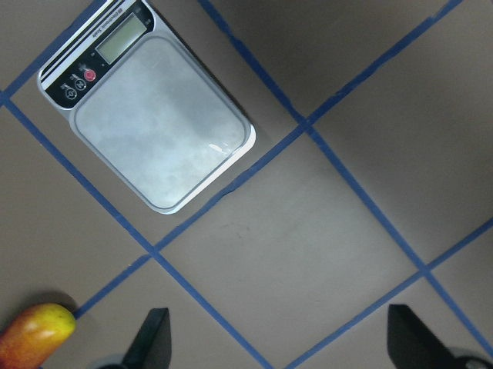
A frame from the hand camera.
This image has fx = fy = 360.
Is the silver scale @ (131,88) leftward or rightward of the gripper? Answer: left
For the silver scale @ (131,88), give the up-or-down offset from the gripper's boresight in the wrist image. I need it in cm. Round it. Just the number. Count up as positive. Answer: 13
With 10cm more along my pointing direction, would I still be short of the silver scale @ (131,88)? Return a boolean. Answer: True
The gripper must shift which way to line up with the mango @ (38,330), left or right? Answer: left
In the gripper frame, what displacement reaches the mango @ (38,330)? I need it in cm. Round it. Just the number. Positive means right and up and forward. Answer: (-25, -14, 23)
